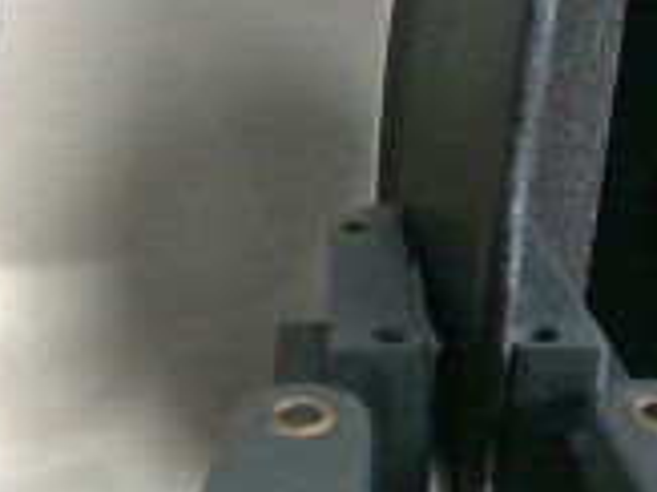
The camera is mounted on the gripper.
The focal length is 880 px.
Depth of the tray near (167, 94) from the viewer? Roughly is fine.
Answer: 14 centimeters
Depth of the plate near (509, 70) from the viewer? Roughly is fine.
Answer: 8 centimeters
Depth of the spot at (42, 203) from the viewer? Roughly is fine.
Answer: 11 centimeters
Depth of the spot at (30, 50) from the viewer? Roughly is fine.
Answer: 11 centimeters
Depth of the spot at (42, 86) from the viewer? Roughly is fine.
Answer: 11 centimeters
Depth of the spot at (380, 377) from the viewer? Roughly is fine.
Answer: 8 centimeters
